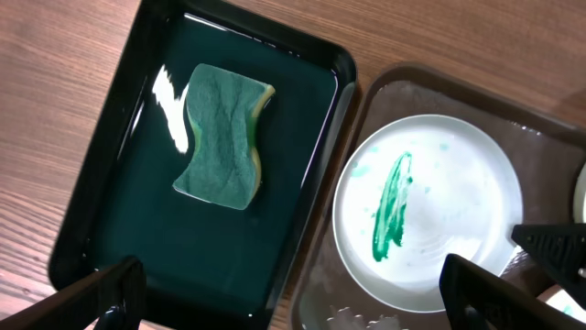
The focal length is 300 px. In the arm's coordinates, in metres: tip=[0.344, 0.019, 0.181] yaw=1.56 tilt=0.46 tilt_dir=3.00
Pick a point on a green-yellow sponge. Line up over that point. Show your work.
Green-yellow sponge: at (226, 99)
Going straight down, the gripper lands at: (279, 201)
Error right in the picture ≈ -0.046 m
Error up in the picture ≈ 0.089 m
Picture right, in the arm's axes = (cos(yaw), sin(yaw)) = (cos(1.56), sin(1.56)) = (0.011, 1.000)
Picture up, in the arm's axes = (-sin(yaw), cos(yaw)) = (-1.000, 0.011)
Move = error right * picture right + error up * picture up = -0.046 * (0.011, 1.000) + 0.089 * (-1.000, 0.011) = (-0.090, -0.045) m
Goal = tip + move = (0.344, 0.019) + (-0.090, -0.045) = (0.254, -0.026) m
Length of the move = sqrt((-0.090)^2 + (-0.045)^2) = 0.101 m
Lined up before the move (within 0.02 m)? 0.101 >= 0.02, so no
